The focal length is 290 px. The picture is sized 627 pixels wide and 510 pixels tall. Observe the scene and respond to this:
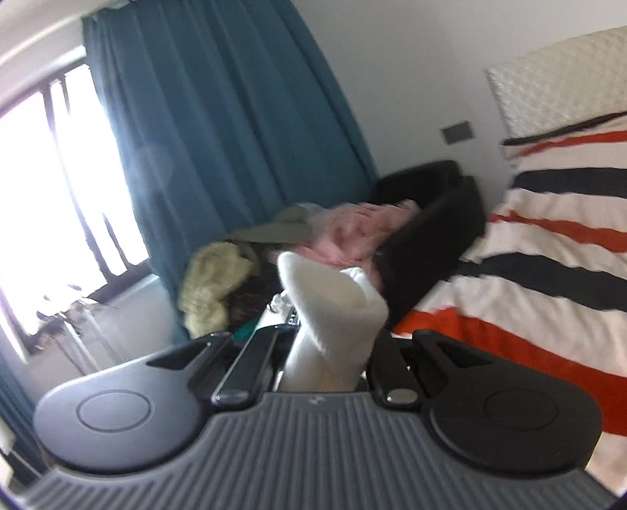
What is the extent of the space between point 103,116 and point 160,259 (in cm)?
88.6

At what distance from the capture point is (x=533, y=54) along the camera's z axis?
648 mm

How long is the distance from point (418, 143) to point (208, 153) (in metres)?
1.068

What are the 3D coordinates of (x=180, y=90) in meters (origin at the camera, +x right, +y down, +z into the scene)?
(-0.671, -0.757, 1.174)

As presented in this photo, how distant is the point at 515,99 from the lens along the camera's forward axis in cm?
80.1

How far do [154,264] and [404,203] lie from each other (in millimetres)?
1184

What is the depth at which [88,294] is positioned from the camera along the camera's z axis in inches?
43.63

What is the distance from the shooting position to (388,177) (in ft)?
5.416

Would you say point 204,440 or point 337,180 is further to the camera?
point 337,180

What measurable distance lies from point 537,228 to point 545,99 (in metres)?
0.630

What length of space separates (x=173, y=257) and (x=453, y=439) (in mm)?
1266

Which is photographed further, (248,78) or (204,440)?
(248,78)

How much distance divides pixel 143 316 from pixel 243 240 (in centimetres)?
64.1

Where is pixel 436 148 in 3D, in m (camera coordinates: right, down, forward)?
(0.608, -0.494, 1.356)

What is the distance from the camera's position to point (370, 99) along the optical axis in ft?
4.961

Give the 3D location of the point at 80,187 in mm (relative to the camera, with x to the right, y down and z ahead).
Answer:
(-1228, -300, 1119)

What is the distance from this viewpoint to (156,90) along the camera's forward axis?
1.107 metres

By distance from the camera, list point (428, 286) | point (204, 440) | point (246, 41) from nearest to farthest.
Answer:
point (204, 440) → point (428, 286) → point (246, 41)

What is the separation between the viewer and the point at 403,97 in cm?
133.2

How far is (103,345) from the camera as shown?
3.378ft

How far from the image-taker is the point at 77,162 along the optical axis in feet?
3.613

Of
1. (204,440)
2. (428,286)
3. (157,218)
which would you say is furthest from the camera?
(157,218)

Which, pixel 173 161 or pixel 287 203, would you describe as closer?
pixel 173 161
